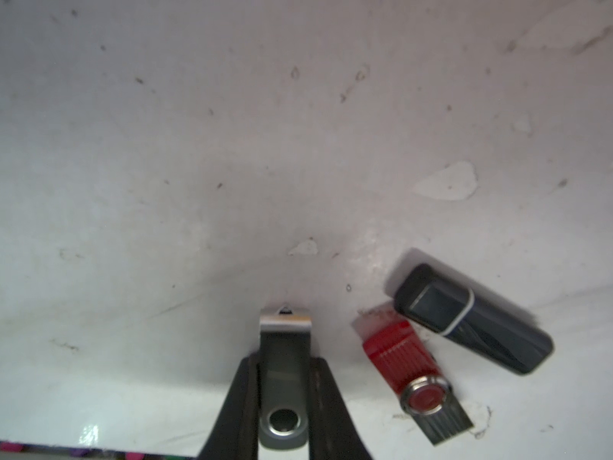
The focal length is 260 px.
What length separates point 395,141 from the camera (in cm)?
7.3

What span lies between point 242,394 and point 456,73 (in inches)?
3.94

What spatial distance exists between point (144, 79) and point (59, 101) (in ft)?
0.07

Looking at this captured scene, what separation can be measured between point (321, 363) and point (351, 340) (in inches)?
0.56

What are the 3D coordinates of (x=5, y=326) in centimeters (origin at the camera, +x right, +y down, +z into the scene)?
(-10.4, 3.1, 8.2)

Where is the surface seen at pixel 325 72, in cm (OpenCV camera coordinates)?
(0.5, -3.7, 6.5)

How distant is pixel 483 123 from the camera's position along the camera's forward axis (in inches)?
2.89

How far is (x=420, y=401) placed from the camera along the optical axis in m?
0.09

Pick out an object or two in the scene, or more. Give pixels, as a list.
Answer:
- grey usb flash drive (284,346)

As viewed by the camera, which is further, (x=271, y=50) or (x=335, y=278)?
(x=335, y=278)

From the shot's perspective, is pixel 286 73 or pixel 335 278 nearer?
pixel 286 73

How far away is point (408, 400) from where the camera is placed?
0.306ft

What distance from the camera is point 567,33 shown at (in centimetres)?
6.8

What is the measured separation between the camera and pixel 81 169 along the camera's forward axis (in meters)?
0.07

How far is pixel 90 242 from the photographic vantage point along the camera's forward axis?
2.94 inches

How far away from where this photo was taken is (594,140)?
0.08 m
